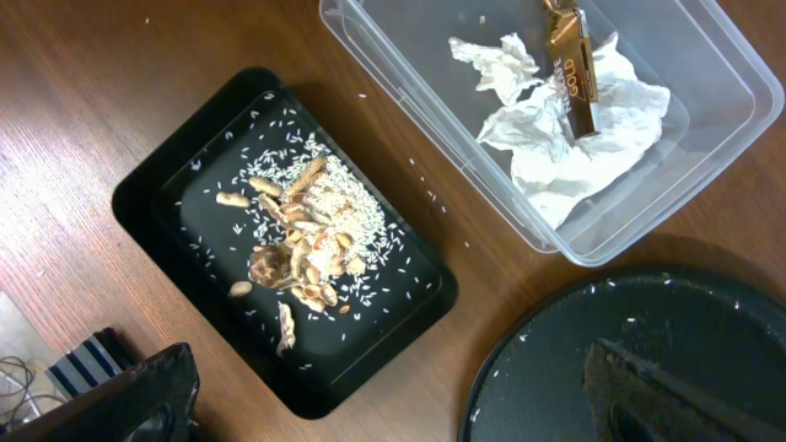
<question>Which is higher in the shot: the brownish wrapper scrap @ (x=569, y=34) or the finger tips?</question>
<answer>the brownish wrapper scrap @ (x=569, y=34)</answer>
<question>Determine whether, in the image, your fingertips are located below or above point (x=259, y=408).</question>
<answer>above</answer>
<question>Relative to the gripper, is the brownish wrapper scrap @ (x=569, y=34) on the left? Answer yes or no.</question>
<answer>no</answer>
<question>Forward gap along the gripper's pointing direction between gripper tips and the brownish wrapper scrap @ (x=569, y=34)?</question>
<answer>approx. 301 millimetres</answer>
